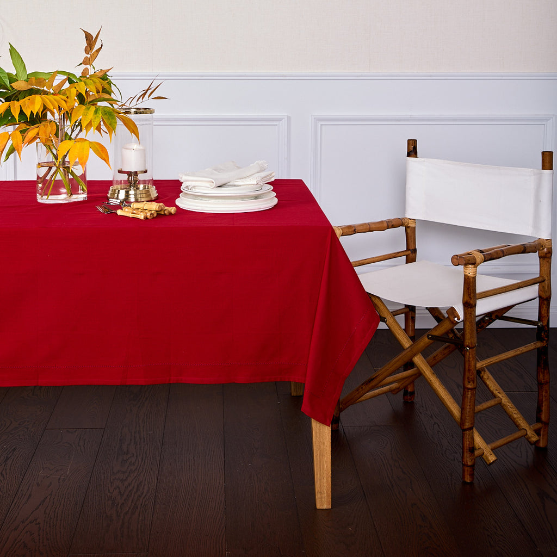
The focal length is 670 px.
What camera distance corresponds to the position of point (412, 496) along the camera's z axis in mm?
1876

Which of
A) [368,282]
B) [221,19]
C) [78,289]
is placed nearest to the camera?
[78,289]

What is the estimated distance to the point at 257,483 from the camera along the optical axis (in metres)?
1.93

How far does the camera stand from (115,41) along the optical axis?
2.95 meters

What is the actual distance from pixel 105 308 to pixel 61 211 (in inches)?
13.4

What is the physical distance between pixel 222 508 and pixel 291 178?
1.74 m

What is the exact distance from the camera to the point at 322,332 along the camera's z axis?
5.47 ft

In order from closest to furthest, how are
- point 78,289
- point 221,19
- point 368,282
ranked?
point 78,289
point 368,282
point 221,19

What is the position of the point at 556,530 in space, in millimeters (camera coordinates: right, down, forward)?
(710, 643, 1720)

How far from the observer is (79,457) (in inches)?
81.4

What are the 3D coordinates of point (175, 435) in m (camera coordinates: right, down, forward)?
(-0.34, 0.52, 2.21)

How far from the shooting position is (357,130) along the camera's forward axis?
3098mm

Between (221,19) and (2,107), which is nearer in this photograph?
(2,107)

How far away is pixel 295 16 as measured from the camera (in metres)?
2.97

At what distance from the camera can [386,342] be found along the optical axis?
3.07 m

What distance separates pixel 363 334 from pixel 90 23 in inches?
80.3

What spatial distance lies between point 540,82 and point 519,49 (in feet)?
0.58

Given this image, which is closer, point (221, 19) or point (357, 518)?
point (357, 518)

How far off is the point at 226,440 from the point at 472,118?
1.88 metres

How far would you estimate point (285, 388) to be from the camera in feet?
8.41

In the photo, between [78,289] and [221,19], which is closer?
[78,289]

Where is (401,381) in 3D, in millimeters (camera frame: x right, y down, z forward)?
(424, 355, 2320)

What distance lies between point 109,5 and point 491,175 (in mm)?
1810
